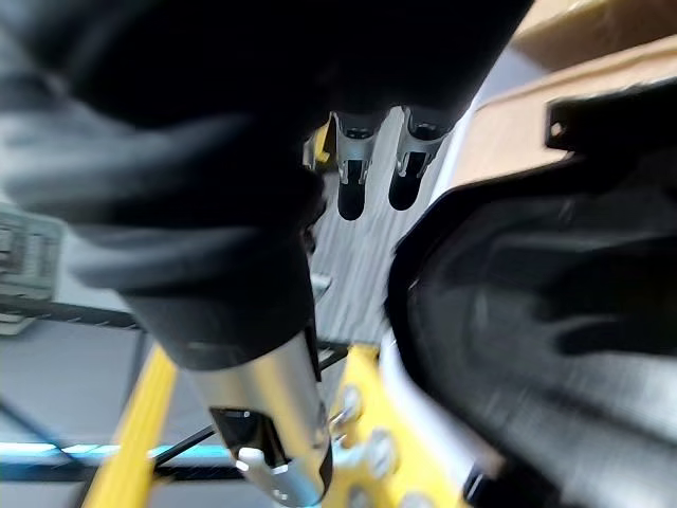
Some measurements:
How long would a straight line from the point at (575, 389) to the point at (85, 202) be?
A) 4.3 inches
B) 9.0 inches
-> B) 9.0 inches
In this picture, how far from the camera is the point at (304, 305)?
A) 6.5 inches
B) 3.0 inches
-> B) 3.0 inches
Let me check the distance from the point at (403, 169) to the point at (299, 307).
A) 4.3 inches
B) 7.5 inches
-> A) 4.3 inches
